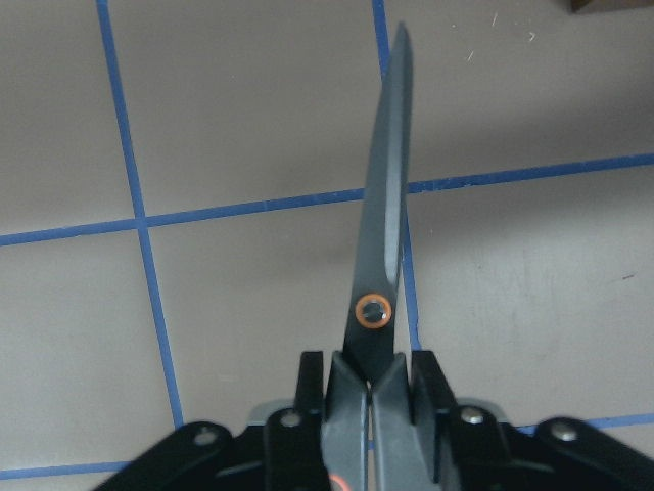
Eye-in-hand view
required jaw opening for the dark blade ... 12 mm
depth to the dark blade ... 137 mm
the dark blade overall length ... 100 mm
